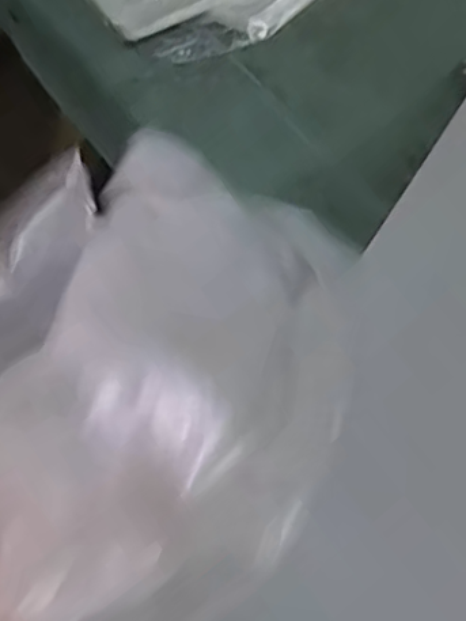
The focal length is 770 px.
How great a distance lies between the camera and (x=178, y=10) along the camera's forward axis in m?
0.42

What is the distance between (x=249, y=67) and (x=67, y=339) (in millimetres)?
281

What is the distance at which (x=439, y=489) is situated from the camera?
0.930ft

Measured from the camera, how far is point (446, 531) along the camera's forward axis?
0.28 m

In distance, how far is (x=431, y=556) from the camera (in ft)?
0.92

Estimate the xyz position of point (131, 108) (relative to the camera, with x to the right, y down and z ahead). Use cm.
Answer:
(-5.4, -10.9, 40.5)

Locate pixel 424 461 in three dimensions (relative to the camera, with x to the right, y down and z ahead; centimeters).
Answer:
(7.0, 5.4, 28.4)

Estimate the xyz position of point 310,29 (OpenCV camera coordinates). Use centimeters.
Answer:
(4.5, -16.3, 43.0)

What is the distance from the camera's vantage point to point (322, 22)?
433 mm

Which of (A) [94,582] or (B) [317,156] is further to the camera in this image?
(B) [317,156]

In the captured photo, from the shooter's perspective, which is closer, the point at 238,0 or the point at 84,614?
the point at 84,614

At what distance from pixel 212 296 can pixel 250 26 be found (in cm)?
24.6

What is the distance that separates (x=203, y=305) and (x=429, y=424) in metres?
0.11

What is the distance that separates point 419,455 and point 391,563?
1.52 inches

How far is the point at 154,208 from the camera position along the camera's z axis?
25.4 centimetres

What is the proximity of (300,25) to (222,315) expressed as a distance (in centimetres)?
26.8

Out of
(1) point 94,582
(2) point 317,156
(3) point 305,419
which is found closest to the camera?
(1) point 94,582

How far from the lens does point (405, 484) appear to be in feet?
0.93

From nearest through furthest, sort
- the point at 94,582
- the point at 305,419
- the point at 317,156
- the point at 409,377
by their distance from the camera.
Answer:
the point at 94,582 < the point at 305,419 < the point at 409,377 < the point at 317,156

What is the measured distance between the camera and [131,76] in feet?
1.35

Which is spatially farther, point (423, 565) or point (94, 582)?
point (423, 565)

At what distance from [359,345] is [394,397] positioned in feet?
0.08

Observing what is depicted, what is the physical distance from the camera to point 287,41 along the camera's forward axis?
16.73 inches
